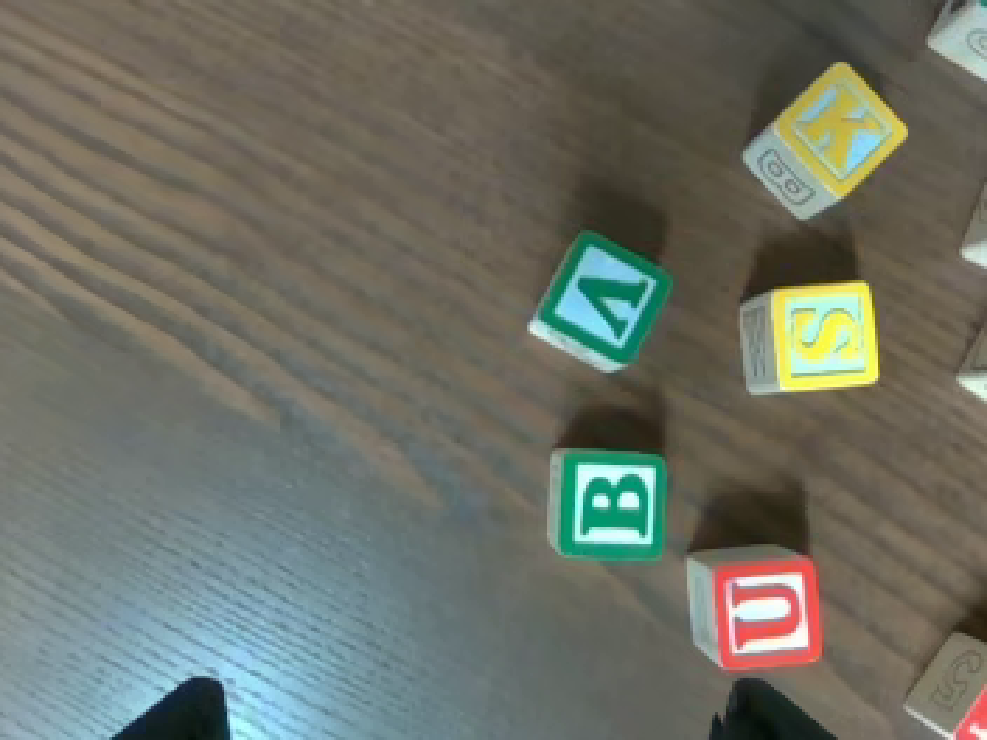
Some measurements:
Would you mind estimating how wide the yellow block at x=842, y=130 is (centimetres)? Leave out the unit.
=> 3.0
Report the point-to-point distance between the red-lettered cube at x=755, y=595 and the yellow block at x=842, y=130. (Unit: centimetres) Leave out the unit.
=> 13.7
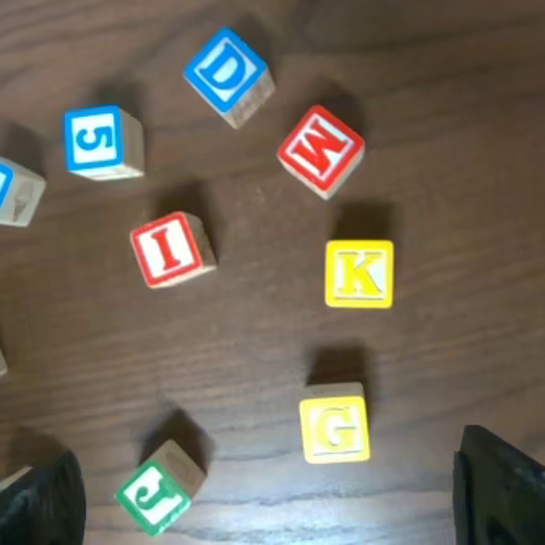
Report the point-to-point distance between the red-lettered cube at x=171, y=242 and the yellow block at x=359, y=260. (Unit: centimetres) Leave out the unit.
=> 9.0
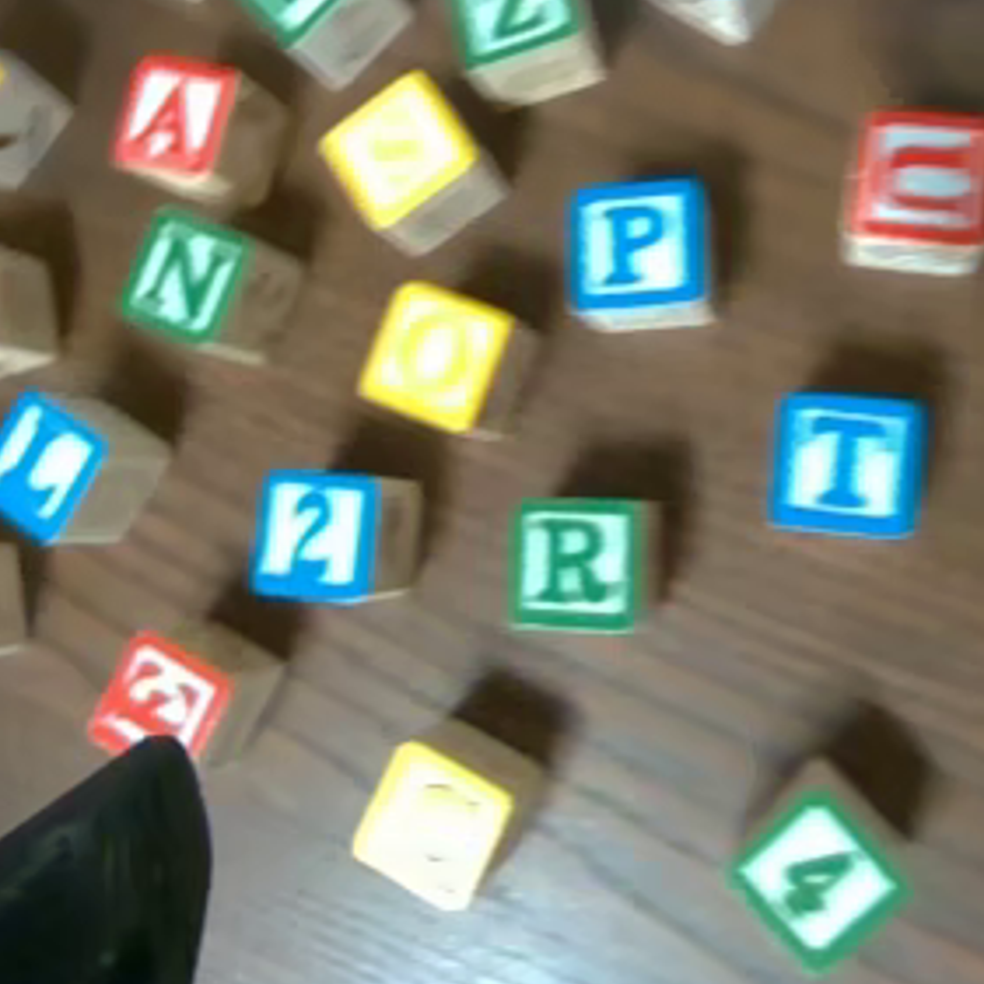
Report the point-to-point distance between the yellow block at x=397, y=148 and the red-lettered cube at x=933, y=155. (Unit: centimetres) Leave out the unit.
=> 12.9
